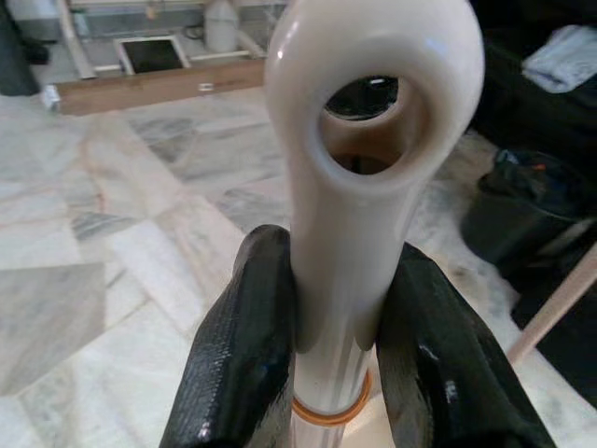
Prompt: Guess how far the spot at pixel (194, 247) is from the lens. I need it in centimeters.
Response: 105

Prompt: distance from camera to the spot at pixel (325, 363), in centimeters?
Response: 9

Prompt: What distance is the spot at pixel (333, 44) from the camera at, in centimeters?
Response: 8

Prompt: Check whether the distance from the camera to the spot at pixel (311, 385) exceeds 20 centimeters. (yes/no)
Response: No.

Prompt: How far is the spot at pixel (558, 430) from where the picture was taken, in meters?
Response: 0.86

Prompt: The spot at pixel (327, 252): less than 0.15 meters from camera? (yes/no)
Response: Yes.

